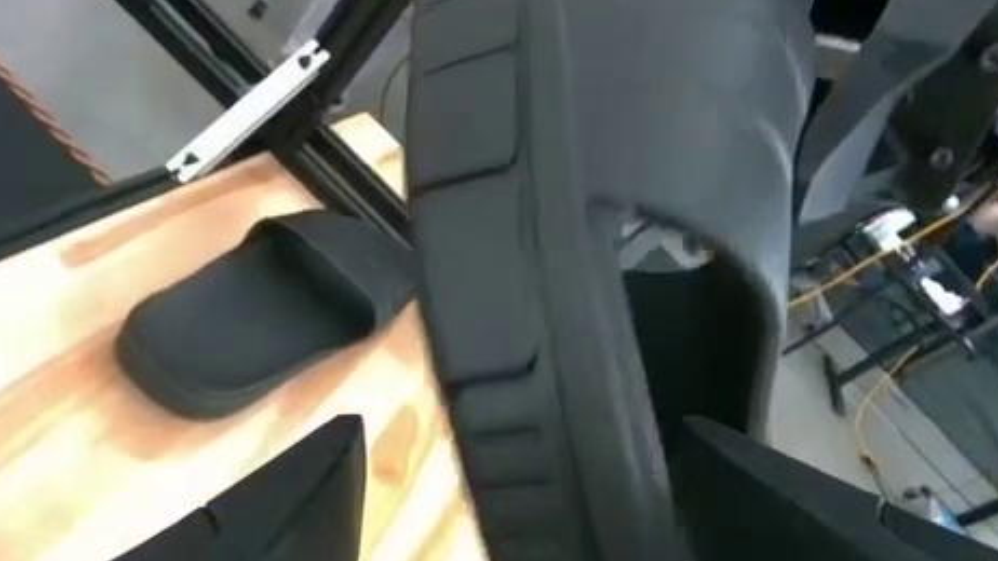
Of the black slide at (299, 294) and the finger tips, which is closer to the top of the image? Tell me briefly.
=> The black slide at (299, 294) is closer to the top edge than the finger tips.
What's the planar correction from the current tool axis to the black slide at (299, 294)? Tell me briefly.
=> You'd move 132mm left and 100mm down.
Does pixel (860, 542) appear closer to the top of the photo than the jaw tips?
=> No.
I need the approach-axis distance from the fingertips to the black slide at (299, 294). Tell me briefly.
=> 374mm more.
